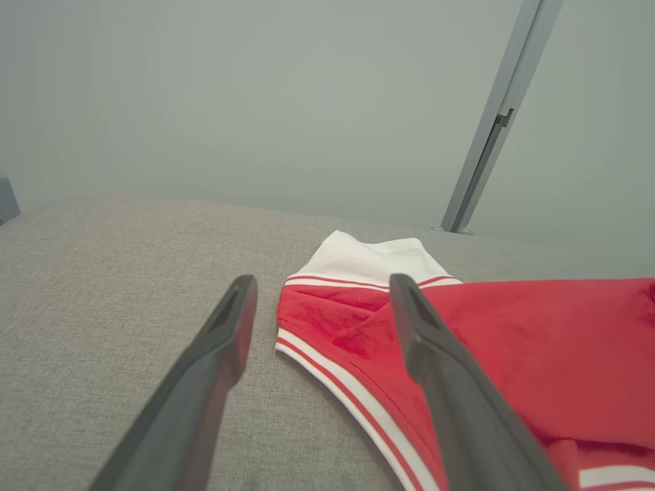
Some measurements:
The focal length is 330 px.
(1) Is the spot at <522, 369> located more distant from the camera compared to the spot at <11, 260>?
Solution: no
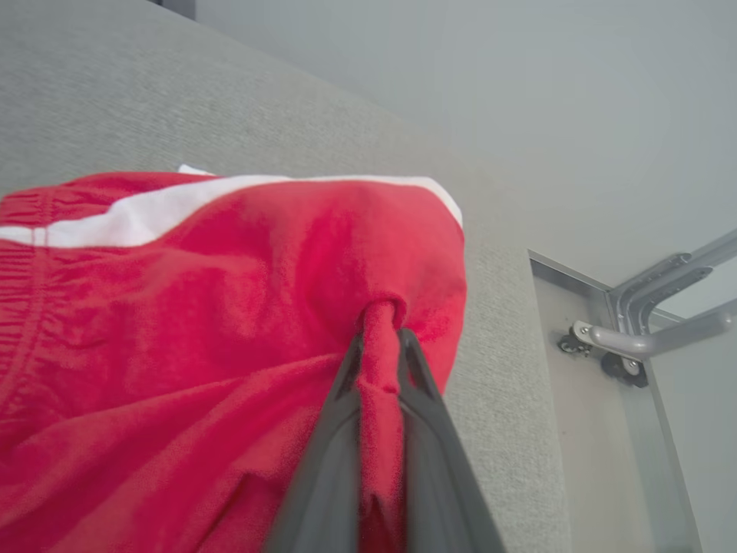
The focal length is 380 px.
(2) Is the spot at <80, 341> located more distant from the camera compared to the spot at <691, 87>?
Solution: no
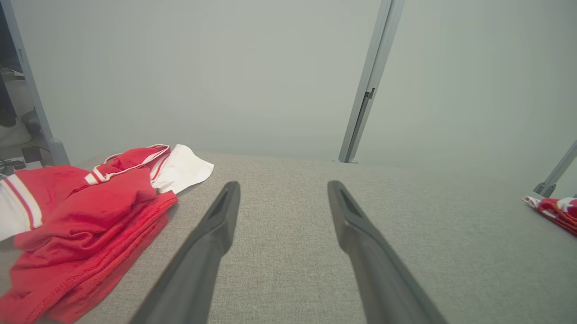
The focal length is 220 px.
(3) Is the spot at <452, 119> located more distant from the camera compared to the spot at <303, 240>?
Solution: yes
